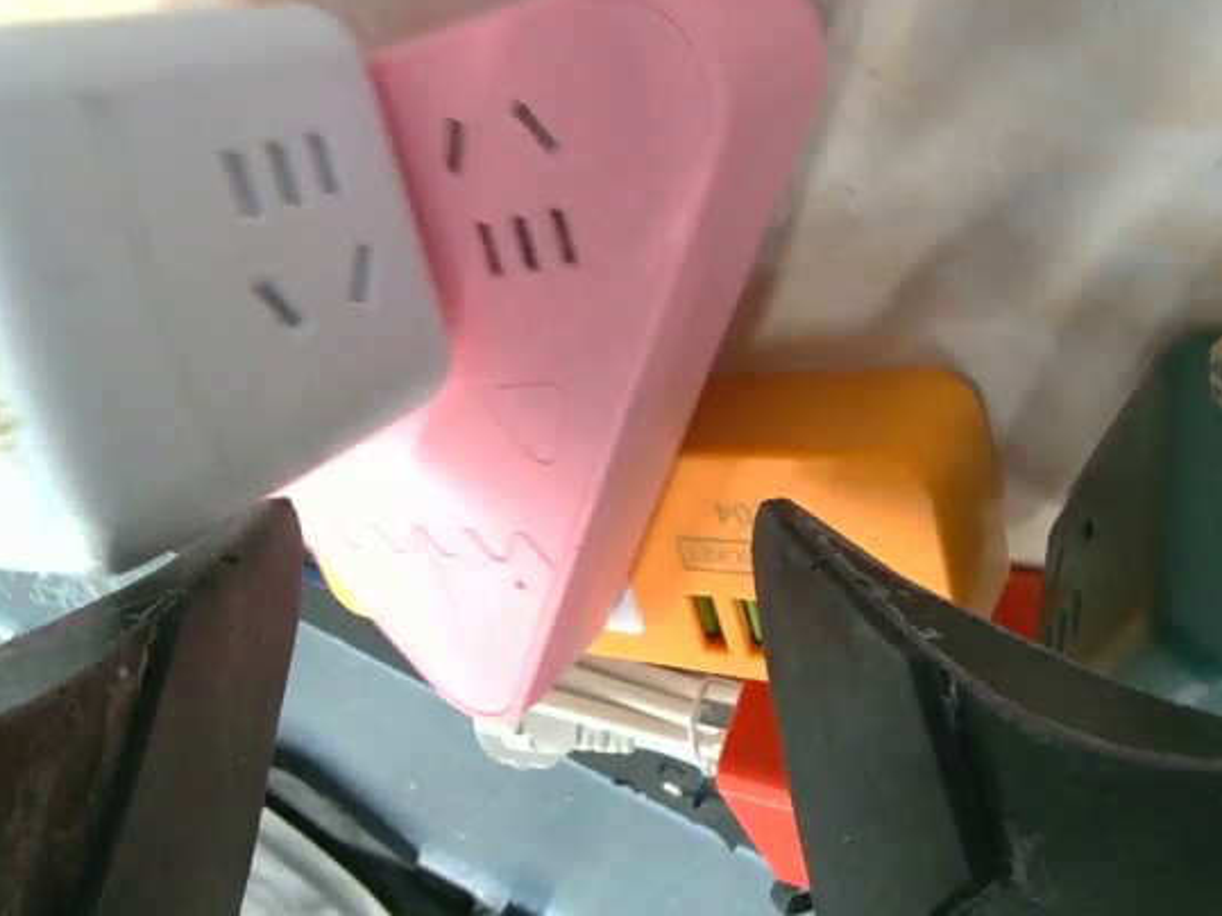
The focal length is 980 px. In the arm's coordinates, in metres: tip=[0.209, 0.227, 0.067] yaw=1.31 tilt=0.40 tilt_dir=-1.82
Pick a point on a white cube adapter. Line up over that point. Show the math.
White cube adapter: at (78, 211)
Where the gripper would land: (529, 513)
Error right in the image ≈ -0.040 m
Error up in the image ≈ 0.063 m
Image right, in the arm's axes = (cos(yaw), sin(yaw)) = (cos(1.31), sin(1.31)) = (0.258, 0.966)
Image up, in the arm's axes = (-sin(yaw), cos(yaw)) = (-0.966, 0.258)
Move = error right · image right + error up · image up = -0.040 · (0.258, 0.966) + 0.063 · (-0.966, 0.258) = (-0.071, -0.022) m
Target = tip + move = (0.209, 0.227) + (-0.071, -0.022) = (0.138, 0.205) m
Length of the move = √((-0.071)² + (-0.022)²) = 0.074 m
Lined up before moving (within 0.02 m)? 0.074 ≥ 0.02, so no
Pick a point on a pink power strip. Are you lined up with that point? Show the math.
Pink power strip: at (599, 112)
Where the gripper would land: (529, 513)
Error right in the image ≈ 0.001 m
Error up in the image ≈ 0.060 m
Image right, in the arm's axes = (cos(yaw), sin(yaw)) = (cos(1.31), sin(1.31)) = (0.258, 0.966)
Image up, in the arm's axes = (-sin(yaw), cos(yaw)) = (-0.966, 0.258)
Move = error right · image right + error up · image up = 0.001 · (0.258, 0.966) + 0.060 · (-0.966, 0.258) = (-0.058, 0.016) m
Target = tip + move = (0.209, 0.227) + (-0.058, 0.016) = (0.151, 0.243) m
Length of the move = √((-0.058)² + 0.016²) = 0.060 m
Lined up (within 0.02 m)? 0.060 ≥ 0.02, so no
